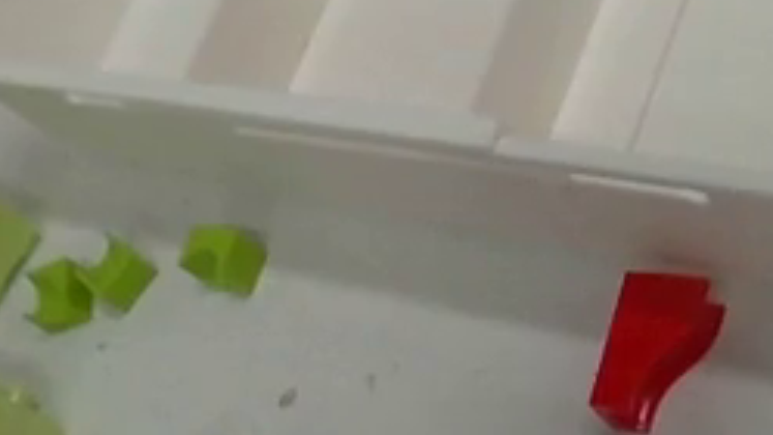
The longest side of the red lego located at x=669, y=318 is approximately 3 cm.
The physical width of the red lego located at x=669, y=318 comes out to 2 cm.
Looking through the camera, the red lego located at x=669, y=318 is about 26 cm away.
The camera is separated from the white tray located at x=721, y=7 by 29 cm.
